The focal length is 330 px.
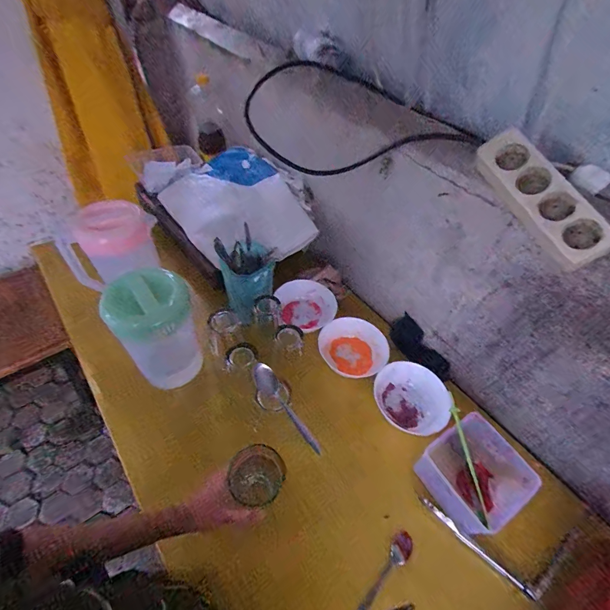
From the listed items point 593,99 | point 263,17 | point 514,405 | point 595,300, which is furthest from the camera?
point 263,17

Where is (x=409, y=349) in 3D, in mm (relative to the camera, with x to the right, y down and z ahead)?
(237, 100, 759)

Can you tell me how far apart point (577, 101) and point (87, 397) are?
5.184 feet

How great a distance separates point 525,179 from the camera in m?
0.43

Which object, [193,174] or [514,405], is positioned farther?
[193,174]

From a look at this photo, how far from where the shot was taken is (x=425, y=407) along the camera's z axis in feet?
2.15

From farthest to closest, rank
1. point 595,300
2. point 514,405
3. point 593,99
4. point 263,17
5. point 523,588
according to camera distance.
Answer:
1. point 263,17
2. point 514,405
3. point 523,588
4. point 595,300
5. point 593,99

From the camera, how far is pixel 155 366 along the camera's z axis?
60.1 centimetres

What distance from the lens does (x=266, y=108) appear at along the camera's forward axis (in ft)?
2.40

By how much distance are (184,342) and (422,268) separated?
0.47 m

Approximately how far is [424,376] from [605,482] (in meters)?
0.31

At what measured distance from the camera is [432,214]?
0.57m

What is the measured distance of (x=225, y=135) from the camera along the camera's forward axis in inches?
35.38

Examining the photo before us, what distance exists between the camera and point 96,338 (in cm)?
92.6

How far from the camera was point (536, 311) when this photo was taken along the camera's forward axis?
0.51m

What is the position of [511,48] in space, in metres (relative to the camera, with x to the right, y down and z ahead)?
(0.283, -0.351, 0.458)

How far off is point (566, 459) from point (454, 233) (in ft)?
1.44

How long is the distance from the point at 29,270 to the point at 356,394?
1.13 meters

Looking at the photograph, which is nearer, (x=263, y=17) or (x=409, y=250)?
(x=409, y=250)

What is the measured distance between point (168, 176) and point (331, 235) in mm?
482

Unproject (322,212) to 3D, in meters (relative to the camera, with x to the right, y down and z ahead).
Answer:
(0.040, -0.216, 0.777)

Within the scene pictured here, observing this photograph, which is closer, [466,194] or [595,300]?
[595,300]

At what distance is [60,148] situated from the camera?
957 mm
